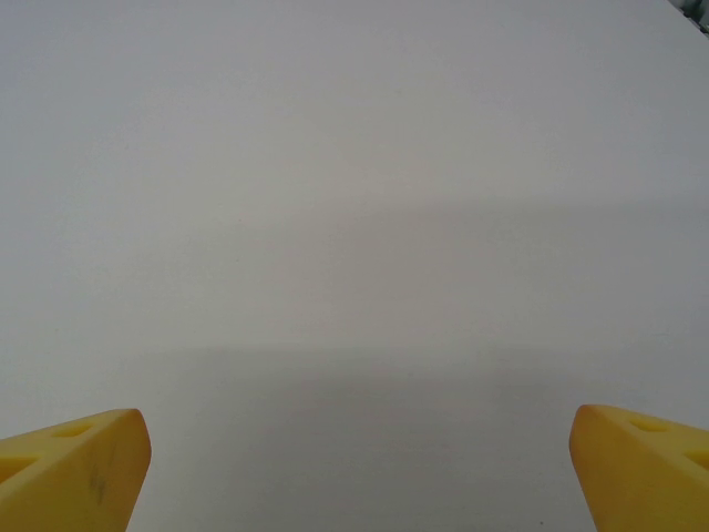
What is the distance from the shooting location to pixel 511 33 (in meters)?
0.318

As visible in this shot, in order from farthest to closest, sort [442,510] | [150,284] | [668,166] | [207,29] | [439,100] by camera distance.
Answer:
[207,29]
[439,100]
[668,166]
[150,284]
[442,510]

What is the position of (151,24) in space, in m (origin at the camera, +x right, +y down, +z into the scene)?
(-0.162, -0.190, 0.338)

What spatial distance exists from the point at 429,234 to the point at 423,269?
2.1cm

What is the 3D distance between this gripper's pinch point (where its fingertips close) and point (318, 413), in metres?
0.059

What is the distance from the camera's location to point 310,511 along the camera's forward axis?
0.428 ft

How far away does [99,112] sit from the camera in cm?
26.5

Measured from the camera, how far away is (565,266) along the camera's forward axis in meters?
0.186

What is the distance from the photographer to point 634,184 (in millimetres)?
216

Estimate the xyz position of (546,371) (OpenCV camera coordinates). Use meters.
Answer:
(0.069, 0.039, 0.156)

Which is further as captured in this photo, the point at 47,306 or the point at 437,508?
the point at 47,306

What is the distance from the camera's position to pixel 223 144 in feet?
0.796

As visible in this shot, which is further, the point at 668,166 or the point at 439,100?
the point at 439,100

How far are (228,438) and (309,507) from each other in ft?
0.115

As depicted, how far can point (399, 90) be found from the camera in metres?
0.273

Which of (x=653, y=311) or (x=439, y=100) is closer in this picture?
(x=653, y=311)

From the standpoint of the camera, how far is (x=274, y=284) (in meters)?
0.183

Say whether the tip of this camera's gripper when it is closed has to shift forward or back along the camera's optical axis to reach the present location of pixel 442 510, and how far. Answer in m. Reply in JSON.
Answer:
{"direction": "forward", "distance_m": 0.036}

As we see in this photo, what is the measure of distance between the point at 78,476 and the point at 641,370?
0.172 meters

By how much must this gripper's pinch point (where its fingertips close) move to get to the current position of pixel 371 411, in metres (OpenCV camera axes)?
(0.004, 0.015, 0.055)

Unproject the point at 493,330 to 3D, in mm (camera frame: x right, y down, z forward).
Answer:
(53, 25, 167)

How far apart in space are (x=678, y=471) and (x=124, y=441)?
0.321 feet

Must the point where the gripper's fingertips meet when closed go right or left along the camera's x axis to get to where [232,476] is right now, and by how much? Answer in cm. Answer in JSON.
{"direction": "left", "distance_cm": 4.1}

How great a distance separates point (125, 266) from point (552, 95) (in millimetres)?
258

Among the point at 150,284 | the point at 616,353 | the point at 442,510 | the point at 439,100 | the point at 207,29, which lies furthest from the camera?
the point at 207,29

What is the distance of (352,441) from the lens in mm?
143

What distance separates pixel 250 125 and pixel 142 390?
0.161m
